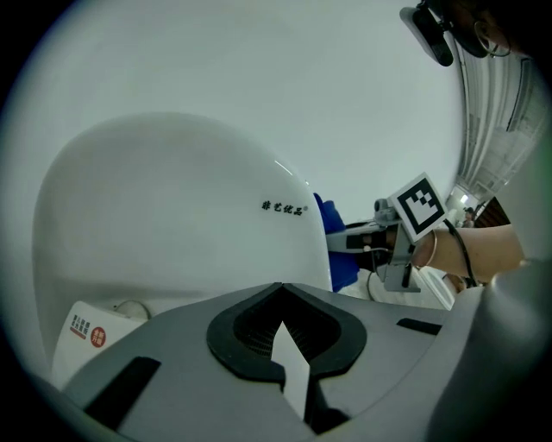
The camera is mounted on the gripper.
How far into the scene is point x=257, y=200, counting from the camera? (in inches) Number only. 5.3
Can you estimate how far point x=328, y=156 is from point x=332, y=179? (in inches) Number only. 4.4
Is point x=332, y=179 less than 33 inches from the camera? yes
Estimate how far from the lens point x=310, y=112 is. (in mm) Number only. 344
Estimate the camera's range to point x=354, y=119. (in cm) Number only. 38.8
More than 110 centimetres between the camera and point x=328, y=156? no
